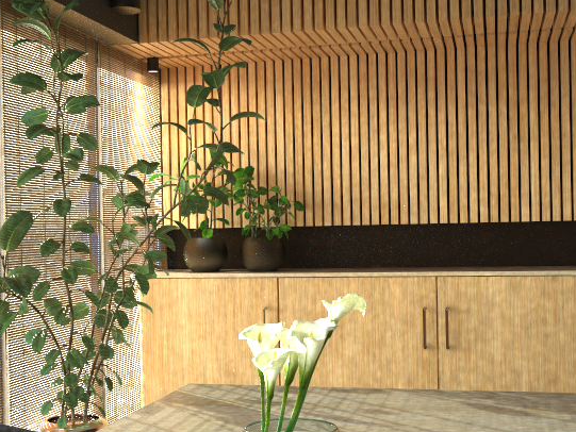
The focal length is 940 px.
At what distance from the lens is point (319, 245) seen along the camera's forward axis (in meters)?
8.24

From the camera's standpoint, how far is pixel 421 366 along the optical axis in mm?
7249

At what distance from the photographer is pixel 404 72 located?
790cm

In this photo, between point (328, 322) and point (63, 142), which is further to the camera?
point (63, 142)

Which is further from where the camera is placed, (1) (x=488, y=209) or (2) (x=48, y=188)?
(1) (x=488, y=209)

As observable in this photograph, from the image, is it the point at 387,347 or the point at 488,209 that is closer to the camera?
the point at 387,347

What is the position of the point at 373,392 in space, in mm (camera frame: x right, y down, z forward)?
(358, 744, 3990)

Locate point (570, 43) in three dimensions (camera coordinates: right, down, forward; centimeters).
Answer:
(228, -140, 782)

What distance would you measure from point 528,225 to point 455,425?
4.81 meters

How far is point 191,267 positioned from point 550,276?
2.85 meters

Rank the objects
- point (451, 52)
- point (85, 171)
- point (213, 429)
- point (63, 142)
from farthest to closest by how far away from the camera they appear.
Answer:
point (451, 52) → point (85, 171) → point (63, 142) → point (213, 429)

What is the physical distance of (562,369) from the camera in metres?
7.03

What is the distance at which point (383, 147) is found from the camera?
7932 mm

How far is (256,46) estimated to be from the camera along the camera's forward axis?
745 cm

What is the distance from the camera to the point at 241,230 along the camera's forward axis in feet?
27.5

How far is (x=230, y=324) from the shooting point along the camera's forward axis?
24.9 feet

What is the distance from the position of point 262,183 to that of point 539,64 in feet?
8.06

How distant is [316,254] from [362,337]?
3.72 ft

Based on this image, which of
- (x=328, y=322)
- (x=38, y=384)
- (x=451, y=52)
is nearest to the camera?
(x=328, y=322)

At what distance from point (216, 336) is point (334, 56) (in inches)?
100

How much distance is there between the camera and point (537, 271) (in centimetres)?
706

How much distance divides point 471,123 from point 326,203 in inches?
53.2

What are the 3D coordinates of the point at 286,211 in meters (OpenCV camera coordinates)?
(-0.01, -0.04, 8.31)
